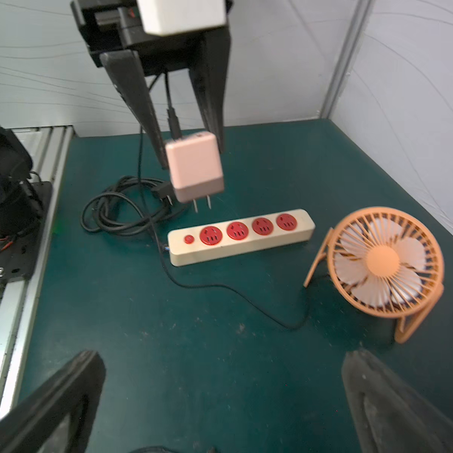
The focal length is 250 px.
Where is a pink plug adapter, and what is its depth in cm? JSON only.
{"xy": [192, 153], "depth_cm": 18.9}
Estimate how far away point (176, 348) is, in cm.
32.8
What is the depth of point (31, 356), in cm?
30.4
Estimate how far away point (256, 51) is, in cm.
62.6
